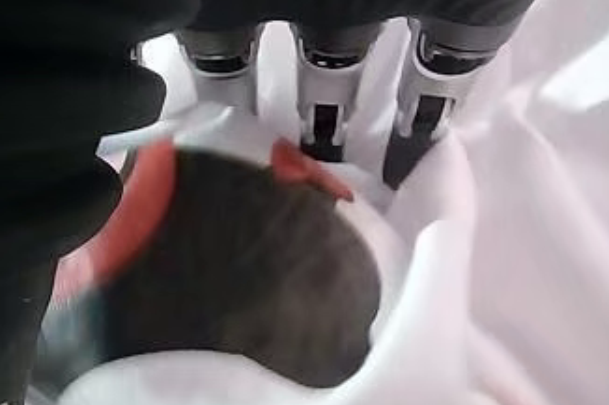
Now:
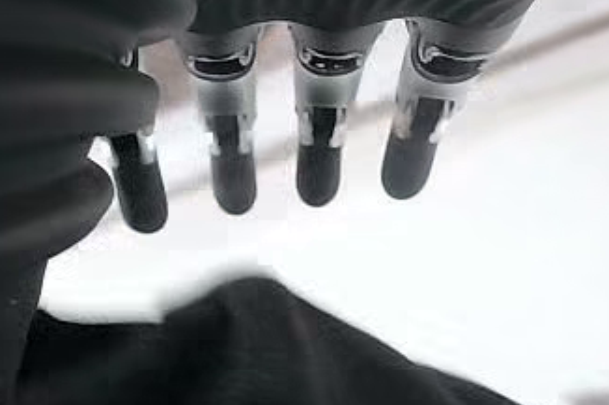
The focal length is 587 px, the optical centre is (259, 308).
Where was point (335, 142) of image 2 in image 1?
on the gripper
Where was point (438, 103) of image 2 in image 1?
on the gripper
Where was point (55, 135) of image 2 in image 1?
on the gripper
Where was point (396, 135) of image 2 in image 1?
on the gripper
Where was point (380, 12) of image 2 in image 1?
on the gripper
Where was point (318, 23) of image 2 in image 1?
on the gripper
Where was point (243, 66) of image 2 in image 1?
on the gripper
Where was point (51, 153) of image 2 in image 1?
on the gripper
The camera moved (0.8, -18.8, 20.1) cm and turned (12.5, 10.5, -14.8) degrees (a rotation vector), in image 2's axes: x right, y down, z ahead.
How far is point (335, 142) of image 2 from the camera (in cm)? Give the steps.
Match in image 1: it moves with the camera, so can't triangulate
Depth by eye: about 15.5 cm
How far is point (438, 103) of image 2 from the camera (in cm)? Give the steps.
Match in image 1: it moves with the camera, so can't triangulate
Depth by eye: about 13.6 cm
